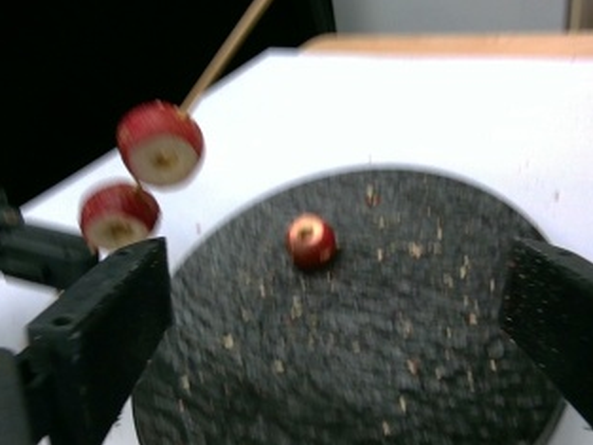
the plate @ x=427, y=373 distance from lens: 170 mm
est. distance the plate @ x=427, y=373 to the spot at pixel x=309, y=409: 52 mm
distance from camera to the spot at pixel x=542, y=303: 83 mm
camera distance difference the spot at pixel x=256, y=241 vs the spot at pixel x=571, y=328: 190 mm
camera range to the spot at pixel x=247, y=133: 433 mm
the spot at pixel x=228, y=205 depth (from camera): 340 mm
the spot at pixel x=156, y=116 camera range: 153 mm
